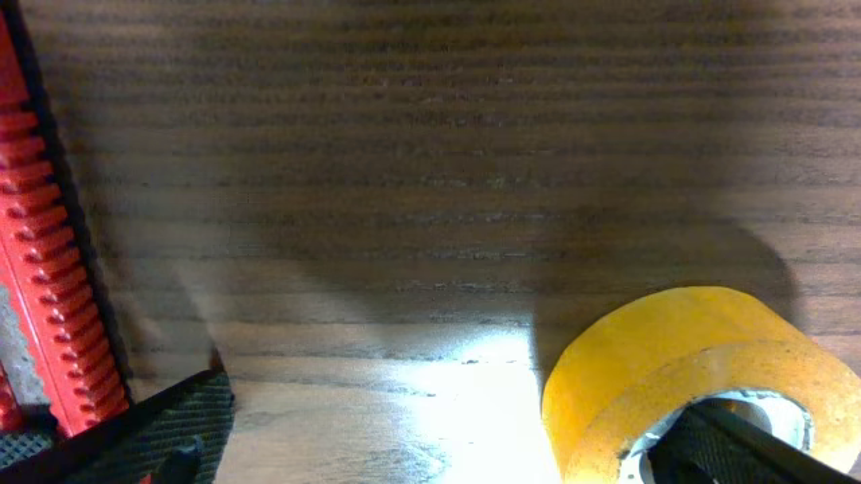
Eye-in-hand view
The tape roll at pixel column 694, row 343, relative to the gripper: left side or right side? Right.
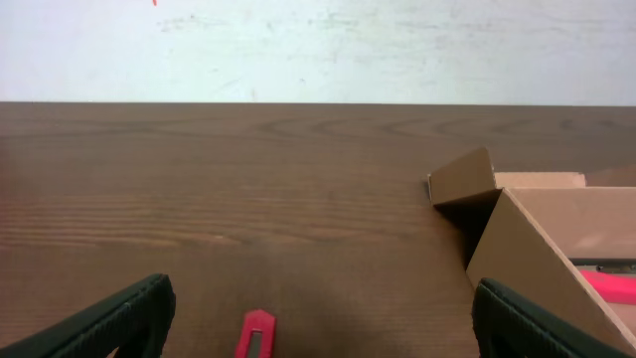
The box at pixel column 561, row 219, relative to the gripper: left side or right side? Right.
